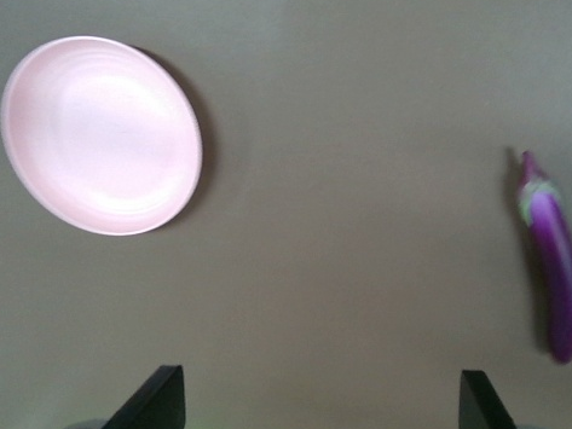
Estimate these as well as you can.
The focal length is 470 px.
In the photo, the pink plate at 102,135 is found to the left of the gripper.
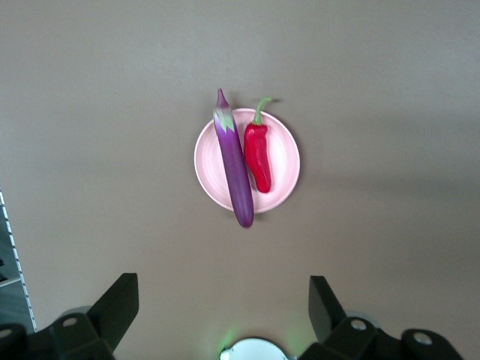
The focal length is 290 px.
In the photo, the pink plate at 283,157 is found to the right of the gripper.
